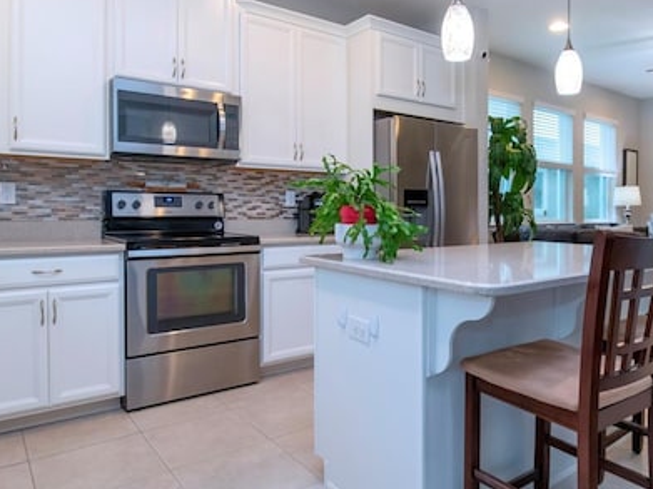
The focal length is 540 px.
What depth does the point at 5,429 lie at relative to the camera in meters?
2.71

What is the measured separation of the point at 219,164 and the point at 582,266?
2.48m

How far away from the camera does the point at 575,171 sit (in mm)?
6378

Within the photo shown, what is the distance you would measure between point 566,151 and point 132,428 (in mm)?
5649

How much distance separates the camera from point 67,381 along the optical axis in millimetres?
2772

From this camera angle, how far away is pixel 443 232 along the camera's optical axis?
12.7ft

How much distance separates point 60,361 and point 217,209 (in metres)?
1.23

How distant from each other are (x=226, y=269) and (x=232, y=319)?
301mm

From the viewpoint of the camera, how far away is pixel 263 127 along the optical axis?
3.55 meters

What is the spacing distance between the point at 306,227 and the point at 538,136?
11.5 feet

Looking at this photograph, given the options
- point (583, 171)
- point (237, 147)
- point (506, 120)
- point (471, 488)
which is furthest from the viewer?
point (583, 171)

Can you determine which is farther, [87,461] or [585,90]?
[585,90]

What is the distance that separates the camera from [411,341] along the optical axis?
166 centimetres

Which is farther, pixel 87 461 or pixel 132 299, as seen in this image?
pixel 132 299

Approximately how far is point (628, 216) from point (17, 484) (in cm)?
726

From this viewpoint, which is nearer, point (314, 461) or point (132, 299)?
point (314, 461)

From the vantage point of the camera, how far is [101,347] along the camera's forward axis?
9.35 ft

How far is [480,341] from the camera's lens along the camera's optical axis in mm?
1815

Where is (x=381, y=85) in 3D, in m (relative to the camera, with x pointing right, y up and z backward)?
(0.39, 1.12, -3.76)

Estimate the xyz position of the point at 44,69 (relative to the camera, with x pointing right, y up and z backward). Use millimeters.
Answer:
(-1437, 900, -2844)

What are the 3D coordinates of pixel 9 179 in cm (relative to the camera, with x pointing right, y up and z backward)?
(-172, 36, -306)

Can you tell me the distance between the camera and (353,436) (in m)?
1.96

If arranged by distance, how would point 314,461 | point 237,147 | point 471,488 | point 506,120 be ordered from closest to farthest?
point 471,488
point 314,461
point 237,147
point 506,120
